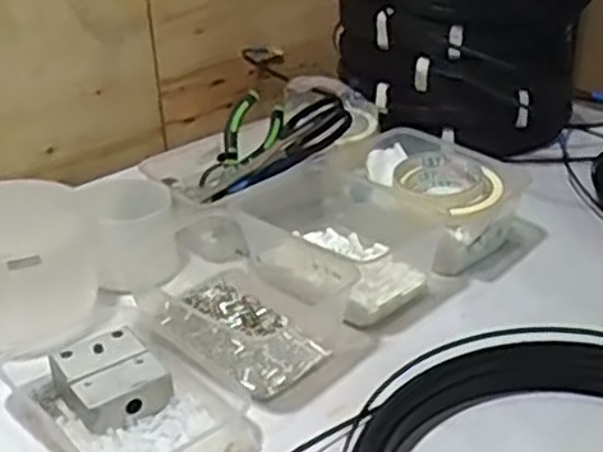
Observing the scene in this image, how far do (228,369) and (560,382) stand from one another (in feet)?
0.806

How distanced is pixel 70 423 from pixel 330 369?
19.2 centimetres

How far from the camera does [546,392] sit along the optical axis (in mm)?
588

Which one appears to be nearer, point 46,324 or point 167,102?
point 46,324

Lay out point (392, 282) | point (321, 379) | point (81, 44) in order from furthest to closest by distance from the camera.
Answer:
point (81, 44) > point (392, 282) > point (321, 379)

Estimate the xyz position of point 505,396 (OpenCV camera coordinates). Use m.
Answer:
(0.147, 0.123, 0.585)

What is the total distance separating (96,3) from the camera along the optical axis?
3.292 ft

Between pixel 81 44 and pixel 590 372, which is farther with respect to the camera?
pixel 81 44

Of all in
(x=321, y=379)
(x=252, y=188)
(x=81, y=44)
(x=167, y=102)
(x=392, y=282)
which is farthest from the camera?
(x=167, y=102)

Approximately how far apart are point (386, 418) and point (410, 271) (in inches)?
7.55

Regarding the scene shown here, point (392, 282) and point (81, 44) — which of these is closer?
point (392, 282)

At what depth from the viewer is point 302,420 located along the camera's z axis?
591 millimetres

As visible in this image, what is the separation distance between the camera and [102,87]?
105.1cm

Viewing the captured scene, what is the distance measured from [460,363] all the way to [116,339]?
25.6cm

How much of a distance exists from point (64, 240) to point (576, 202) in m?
0.509

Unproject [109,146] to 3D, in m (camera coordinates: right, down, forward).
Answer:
(-0.244, -0.101, 1.081)

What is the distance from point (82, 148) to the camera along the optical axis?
3.471ft

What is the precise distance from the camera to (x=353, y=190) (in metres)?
0.800

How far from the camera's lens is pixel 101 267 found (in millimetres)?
718

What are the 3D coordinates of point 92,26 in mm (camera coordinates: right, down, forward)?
(-246, -236, 1010)

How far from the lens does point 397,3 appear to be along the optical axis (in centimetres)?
89.1

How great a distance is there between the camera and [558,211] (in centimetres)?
83.7

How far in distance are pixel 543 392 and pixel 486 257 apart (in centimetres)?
19.5
